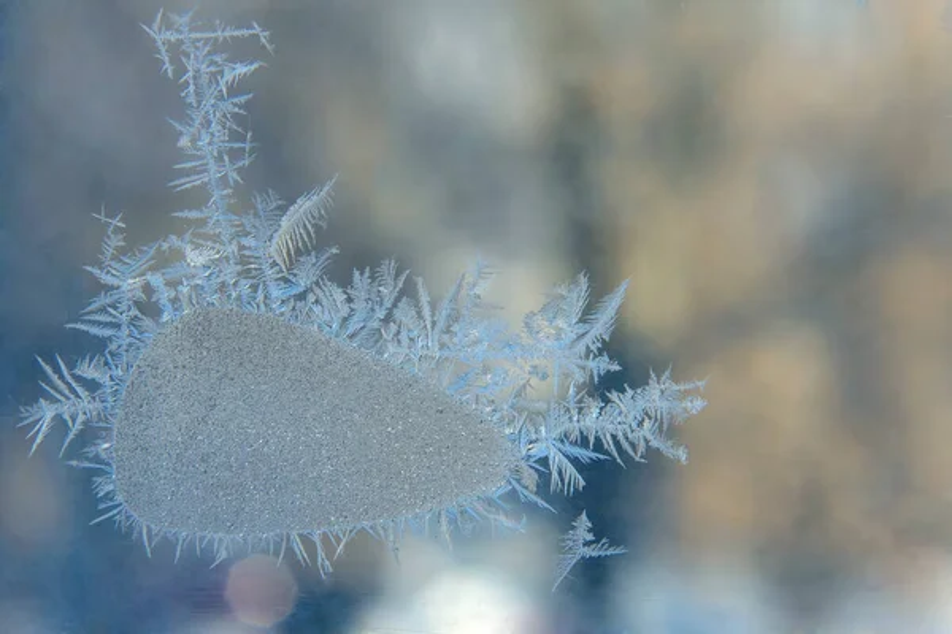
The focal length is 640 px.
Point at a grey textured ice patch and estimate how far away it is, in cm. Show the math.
Position in the image: (289, 433)
Edges: (118, 417), (514, 455)
Size in pixels = √((514 - 118)² + (455 - 417)²) = 398 px
Real size ≈ 3.0 cm
Distance = focal length × real size / size in pixels = 640 × 3.0 / 398 = 4.8 cm
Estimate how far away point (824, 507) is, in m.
0.052
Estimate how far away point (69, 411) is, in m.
0.051
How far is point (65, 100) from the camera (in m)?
0.052
